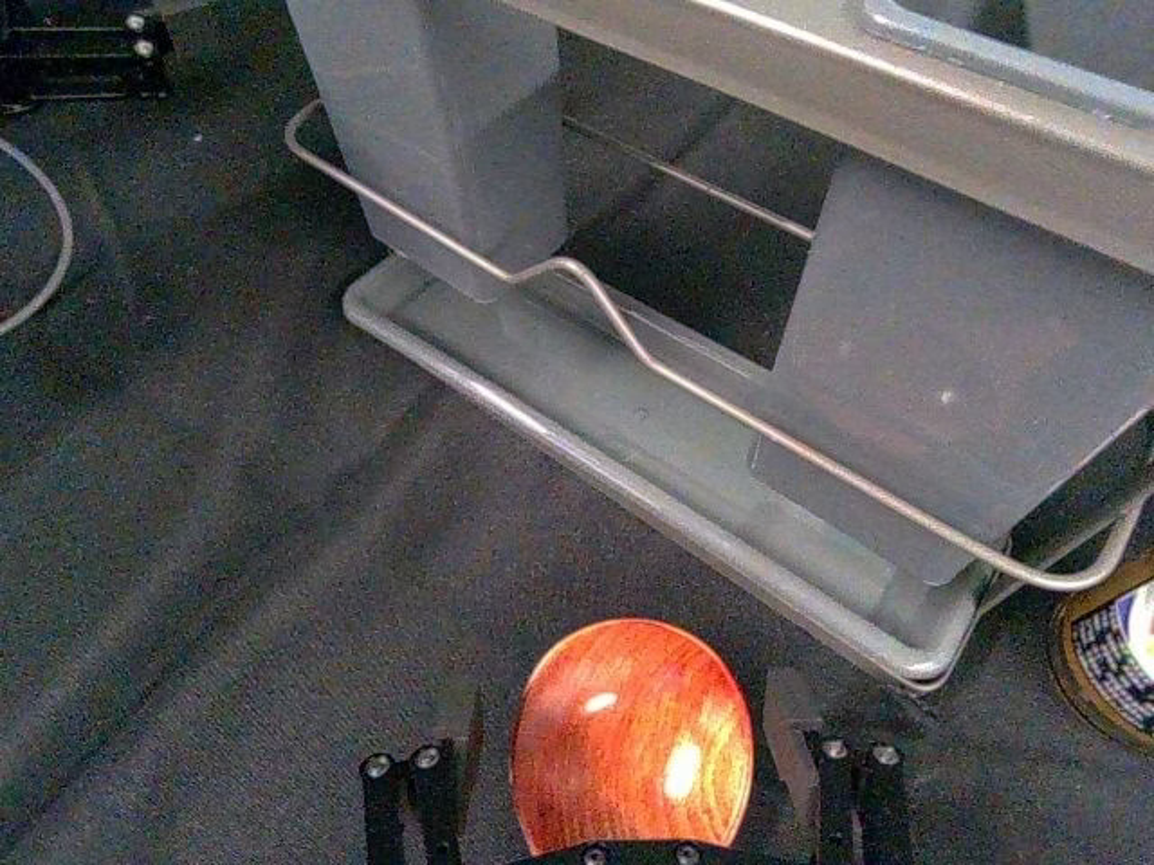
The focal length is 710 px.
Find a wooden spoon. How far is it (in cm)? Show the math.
Pixel: (635, 730)
Edges: (515, 741), (751, 727)
Size in pixels = sqrt((751 - 515)^2 + (741 - 727)^2) = 236 px
True size ≈ 5.8 cm
Distance from the camera = focal length * true size / size in pixels = 710 * 5.8 / 236 = 17.4 cm
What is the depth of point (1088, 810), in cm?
18.5
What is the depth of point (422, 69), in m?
0.17
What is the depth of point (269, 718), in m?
0.20
